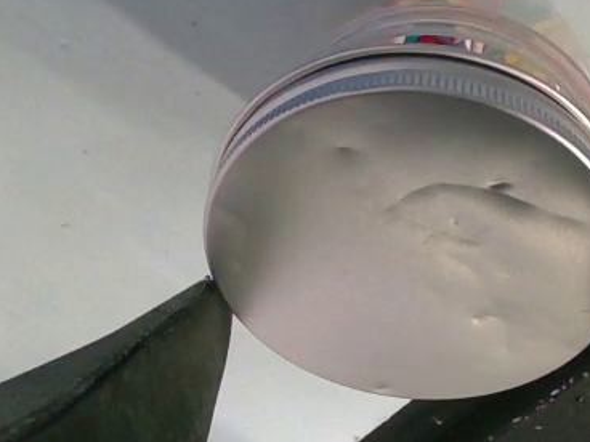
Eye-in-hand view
### How far apart, point to point, are pixel (467,380) and pixel (135,24)?
A. 6.9cm
B. 14.4cm
B

### What distance separates pixel (504,431) from the camera?
A. 26.3cm
B. 14.4cm
A

### distance from pixel (292,332) to pixel (361,370) in cm?
1.8cm

### What's the camera depth reading for pixel (135,24)?
A. 10.1cm
B. 46.9cm
C. 21.7cm
C

### What's the as-the-crow-flies distance from pixel (504,431) to pixel (476,417) in cm?
1.4cm

### i need the depth for pixel (292,332)
A. 10.2cm
B. 4.8cm
C. 7.0cm
D. 14.8cm
D

